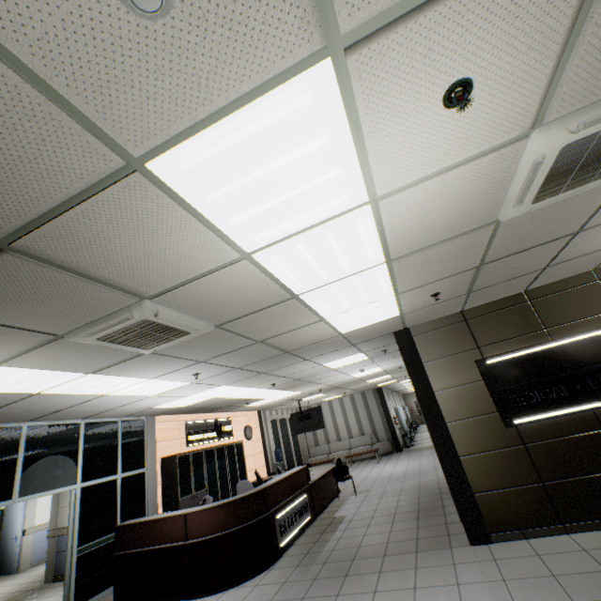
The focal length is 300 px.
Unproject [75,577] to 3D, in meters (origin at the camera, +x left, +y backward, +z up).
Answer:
(4.14, -5.53, -5.10)

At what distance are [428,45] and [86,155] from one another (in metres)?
1.52

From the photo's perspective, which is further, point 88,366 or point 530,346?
point 530,346

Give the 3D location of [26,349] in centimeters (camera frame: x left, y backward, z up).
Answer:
(267, -294, -48)

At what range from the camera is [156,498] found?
295 inches

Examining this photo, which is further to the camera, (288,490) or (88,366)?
(288,490)

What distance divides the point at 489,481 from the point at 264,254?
486 cm

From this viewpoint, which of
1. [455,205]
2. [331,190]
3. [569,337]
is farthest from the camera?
[569,337]

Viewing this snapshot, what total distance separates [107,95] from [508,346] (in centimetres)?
579

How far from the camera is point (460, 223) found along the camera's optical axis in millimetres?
2562

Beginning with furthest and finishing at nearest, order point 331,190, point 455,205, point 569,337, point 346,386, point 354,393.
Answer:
1. point 354,393
2. point 346,386
3. point 569,337
4. point 455,205
5. point 331,190

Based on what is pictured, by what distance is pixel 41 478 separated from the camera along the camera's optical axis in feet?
18.3

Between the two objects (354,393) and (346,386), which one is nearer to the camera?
(346,386)

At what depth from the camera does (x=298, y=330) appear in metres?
4.23

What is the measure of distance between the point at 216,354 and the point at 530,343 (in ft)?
16.2

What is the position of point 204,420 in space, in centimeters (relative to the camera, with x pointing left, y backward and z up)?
(320, -999, -398)

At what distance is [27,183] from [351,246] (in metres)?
2.03

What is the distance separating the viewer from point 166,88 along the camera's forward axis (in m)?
1.16

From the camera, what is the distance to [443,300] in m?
4.48

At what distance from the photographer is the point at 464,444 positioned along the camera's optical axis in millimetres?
4727

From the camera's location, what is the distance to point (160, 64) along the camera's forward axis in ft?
3.55

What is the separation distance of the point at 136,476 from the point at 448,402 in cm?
728

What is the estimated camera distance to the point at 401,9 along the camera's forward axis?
3.63 ft
